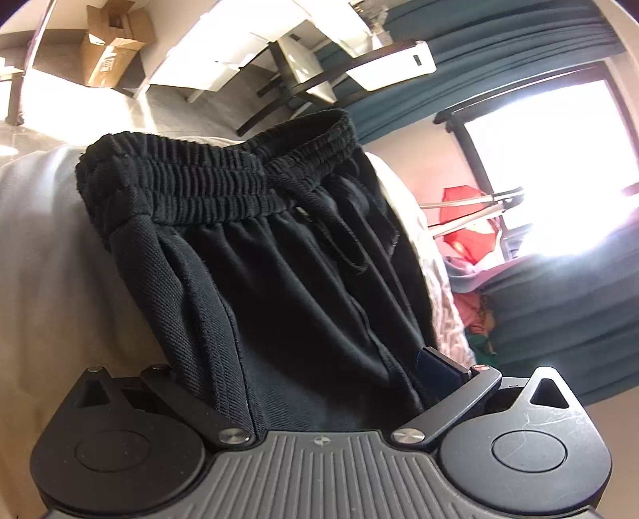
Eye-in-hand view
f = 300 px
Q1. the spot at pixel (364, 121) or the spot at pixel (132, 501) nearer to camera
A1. the spot at pixel (132, 501)

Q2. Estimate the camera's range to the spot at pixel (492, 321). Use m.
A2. 1.65 m

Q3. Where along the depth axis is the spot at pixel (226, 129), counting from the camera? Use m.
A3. 1.22 m

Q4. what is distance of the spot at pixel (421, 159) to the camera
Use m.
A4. 1.67 m

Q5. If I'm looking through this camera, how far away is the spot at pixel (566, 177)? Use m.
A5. 1.38 m

